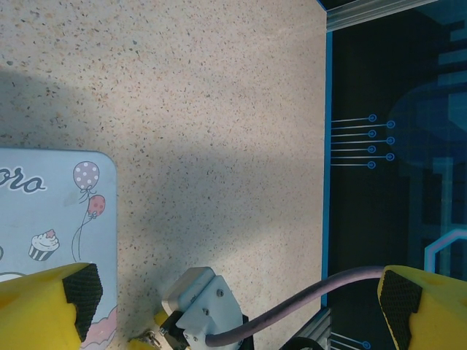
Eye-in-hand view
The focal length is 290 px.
Prompt: If the gripper were to line up with the tin near (51,211), would it shift left or right? Use a full sentence.
Response: With the gripper as reference, the tin near (51,211) sits to the left.

Prompt: What forward distance along the gripper's axis separates the fingertips from the tin near (51,211)? Use a full sentence.
Response: Looking down the gripper's axis, the fingertips are behind the tin near (51,211) by 5.9 centimetres.

